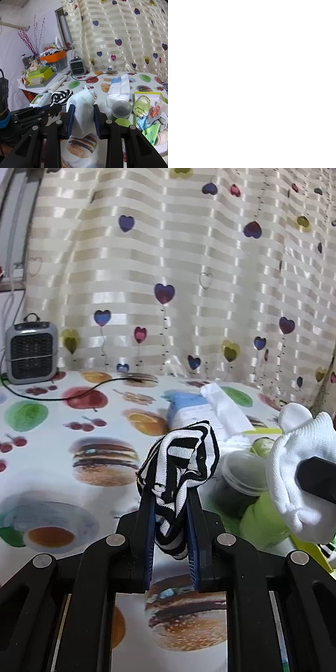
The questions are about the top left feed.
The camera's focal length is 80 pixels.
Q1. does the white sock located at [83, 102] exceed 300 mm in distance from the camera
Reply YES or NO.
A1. NO

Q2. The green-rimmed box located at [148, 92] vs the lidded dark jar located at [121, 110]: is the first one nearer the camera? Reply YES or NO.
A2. NO

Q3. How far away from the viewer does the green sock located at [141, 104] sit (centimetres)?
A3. approximately 20.2 cm

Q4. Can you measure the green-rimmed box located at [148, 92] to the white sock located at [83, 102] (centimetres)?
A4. approximately 32.9 cm

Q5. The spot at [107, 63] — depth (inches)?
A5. approximately 25.8 in

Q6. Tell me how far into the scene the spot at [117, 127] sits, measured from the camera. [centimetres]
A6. approximately 6.5 cm

